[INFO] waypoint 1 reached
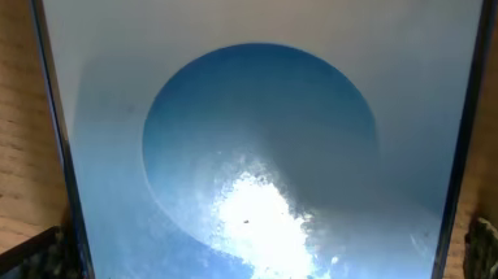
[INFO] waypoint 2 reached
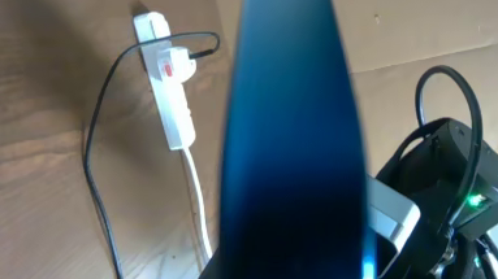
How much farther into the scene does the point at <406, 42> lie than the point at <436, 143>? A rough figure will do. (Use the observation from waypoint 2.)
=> Close to 62 cm.
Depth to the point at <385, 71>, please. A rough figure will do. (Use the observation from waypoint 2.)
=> Its depth is about 91 cm.
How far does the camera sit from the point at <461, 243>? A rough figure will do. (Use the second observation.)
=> 28 cm or so.
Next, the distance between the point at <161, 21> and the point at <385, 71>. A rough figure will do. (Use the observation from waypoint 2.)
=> It's about 52 cm.
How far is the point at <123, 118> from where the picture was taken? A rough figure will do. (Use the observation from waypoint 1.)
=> It's roughly 8 cm from the lens.
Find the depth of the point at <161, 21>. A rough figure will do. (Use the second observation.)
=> It's 62 cm away.
